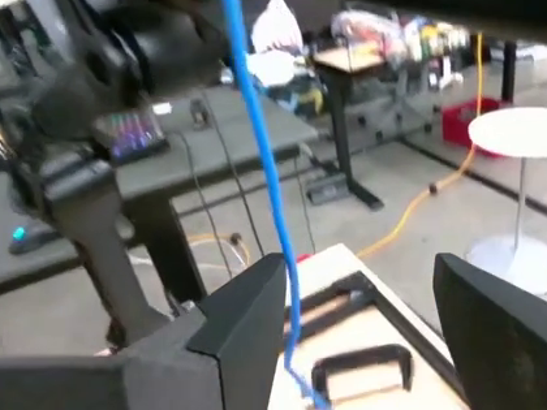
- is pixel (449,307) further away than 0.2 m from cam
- no
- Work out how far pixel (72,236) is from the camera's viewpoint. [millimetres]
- 460 mm.
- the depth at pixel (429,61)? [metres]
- It's roughly 2.17 m from the lens.
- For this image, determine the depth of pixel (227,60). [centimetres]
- Pixel (227,60) sits about 26 cm away.
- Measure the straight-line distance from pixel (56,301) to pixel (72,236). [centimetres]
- Roughly 208 cm in a straight line.
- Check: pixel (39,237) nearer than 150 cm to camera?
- yes
